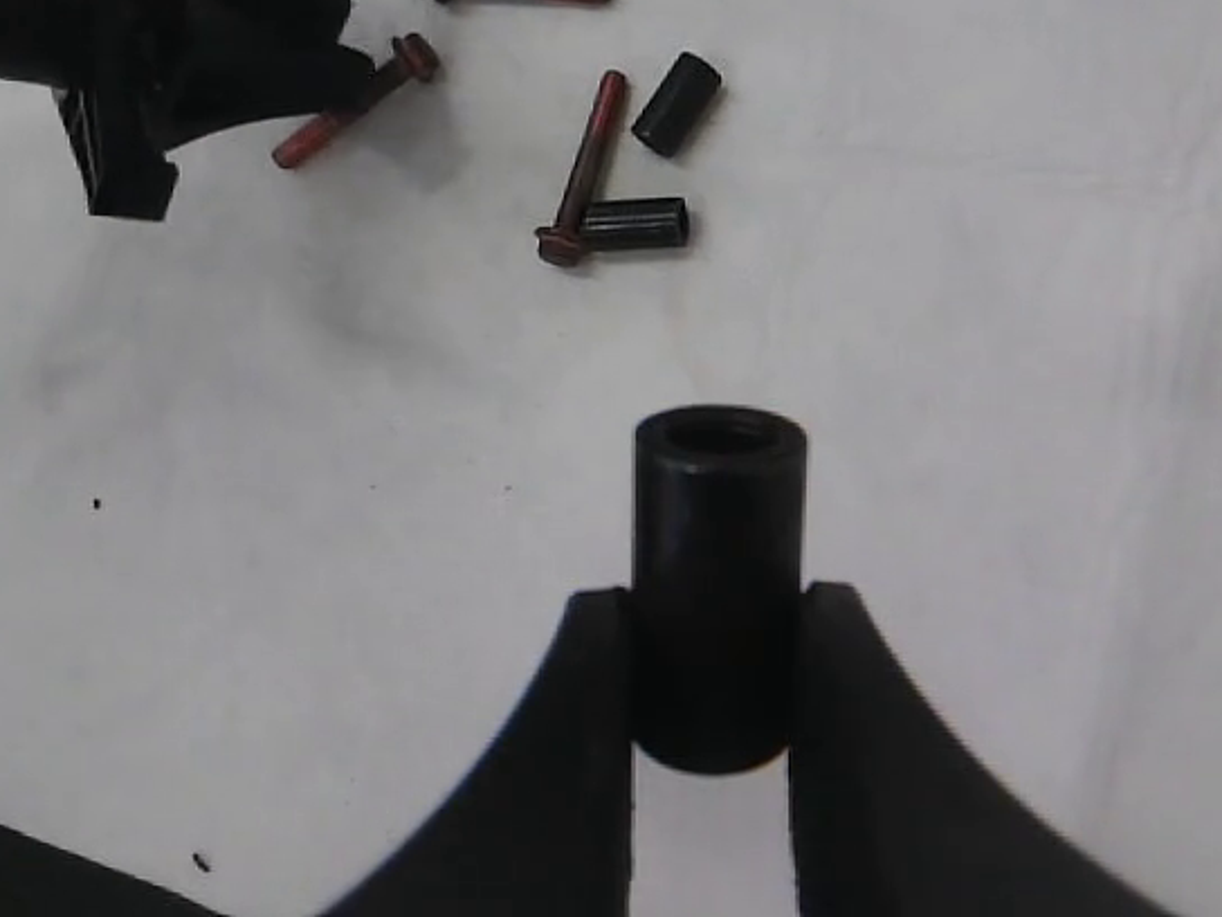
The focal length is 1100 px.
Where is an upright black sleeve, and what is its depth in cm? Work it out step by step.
Location: (719, 493)
Edge pixels: (700, 774), (718, 406)
Size in the image = √((718 − 700)² + (774 − 406)²) = 368 px
Physical size ≈ 3.8 cm
Depth = focal length × physical size / size in the image = 1100 × 3.8 / 368 = 11.4 cm
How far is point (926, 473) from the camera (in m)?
0.360
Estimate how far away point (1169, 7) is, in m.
0.371
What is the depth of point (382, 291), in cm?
41.6
